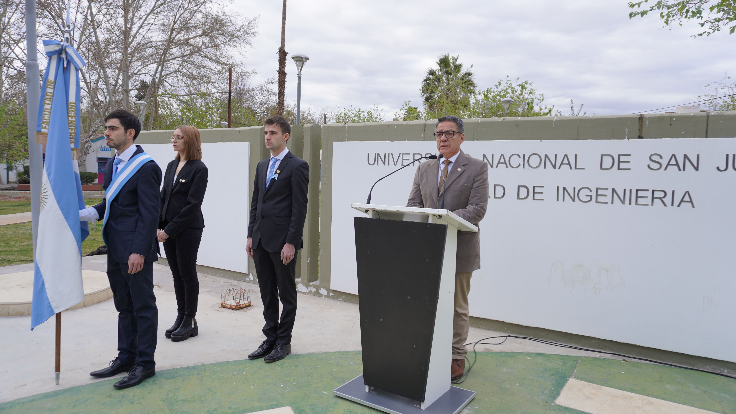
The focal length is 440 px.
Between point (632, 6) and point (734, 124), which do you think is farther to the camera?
point (632, 6)

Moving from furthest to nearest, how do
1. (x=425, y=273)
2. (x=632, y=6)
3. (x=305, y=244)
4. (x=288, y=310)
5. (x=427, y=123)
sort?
(x=632, y=6) → (x=305, y=244) → (x=427, y=123) → (x=288, y=310) → (x=425, y=273)

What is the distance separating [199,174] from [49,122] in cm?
112

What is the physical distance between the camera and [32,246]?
28.6 ft

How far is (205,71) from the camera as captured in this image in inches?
933

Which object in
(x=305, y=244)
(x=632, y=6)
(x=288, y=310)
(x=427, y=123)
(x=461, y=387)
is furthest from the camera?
(x=632, y=6)

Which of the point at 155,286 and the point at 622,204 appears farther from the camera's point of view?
the point at 155,286

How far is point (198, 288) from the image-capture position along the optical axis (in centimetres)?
413

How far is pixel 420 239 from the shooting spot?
8.29 ft

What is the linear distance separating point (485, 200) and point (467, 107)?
2194 cm

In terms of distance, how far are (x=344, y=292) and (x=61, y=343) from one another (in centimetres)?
281

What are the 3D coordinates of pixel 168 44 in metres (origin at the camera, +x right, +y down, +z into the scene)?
(-10.47, -8.55, 23.12)

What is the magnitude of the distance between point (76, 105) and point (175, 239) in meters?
1.32

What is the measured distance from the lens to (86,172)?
2861 centimetres

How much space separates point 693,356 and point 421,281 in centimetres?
263

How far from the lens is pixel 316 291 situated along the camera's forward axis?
559 cm

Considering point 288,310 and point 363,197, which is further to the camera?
point 363,197

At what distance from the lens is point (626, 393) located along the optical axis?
3.05m

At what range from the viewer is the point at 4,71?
21.7m

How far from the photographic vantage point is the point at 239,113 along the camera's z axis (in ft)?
95.2

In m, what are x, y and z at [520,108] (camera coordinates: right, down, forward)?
(7.90, -5.10, 22.83)

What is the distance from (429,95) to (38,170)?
29292 millimetres

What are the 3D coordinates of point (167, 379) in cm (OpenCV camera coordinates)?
(-143, 123, 314)
